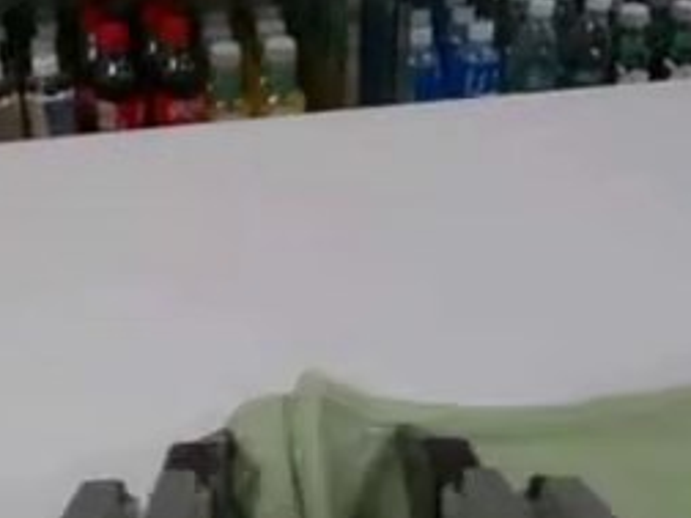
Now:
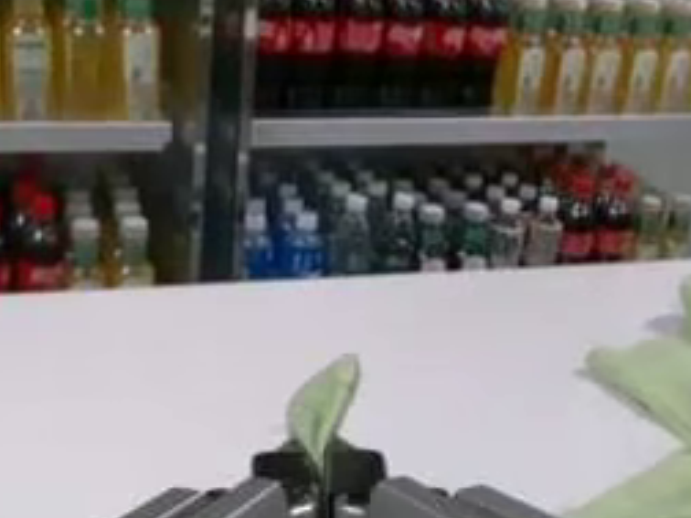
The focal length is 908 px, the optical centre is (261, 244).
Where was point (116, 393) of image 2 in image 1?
[272, 279]
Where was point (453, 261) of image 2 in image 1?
[659, 71]
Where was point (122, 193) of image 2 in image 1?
[264, 11]
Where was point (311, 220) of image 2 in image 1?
[486, 31]
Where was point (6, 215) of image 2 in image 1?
[137, 43]
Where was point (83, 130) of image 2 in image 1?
out of view
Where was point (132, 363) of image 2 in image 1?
[293, 231]
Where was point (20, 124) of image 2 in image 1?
out of view
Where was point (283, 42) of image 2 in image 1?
out of view
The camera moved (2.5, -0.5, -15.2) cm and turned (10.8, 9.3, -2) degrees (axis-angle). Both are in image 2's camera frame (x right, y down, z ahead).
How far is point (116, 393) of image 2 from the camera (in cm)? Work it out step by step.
Same point in image 1: (272, 279)
Lens distortion: small
Corrected for the turn = (272, 279) rotated by (-10.8, -9.3, 2) degrees = (117, 453)
Shift in y = 453 - 393 = 60 px
Pixels from centre = 453 - 244 = 209 px
Depth = (focal length × move down - pixels from centre × move ahead) / shift = (908 × (-0.5) - 209 × (-15.2)) / 60 = (-454 - (-3176.8)) / 60 = 2722.8 / 60 = 45.4 cm
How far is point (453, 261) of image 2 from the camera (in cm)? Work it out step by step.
Same point in image 1: (659, 71)
Lens distortion: small
Corrected for the turn = (659, 71) rotated by (-10.8, -9.3, 2) degrees = (491, 260)
Shift in x = 491 - 453 = 38 px
Pixels from centre = 491 - 261 = 230 px
Depth = (focal length × move right - pixels from centre × move ahead) / shift = (908 × 2.5 - 230 × (-15.2)) / 38 = (2270 - (-3496)) / 38 = 5766 / 38 = 151.7 cm
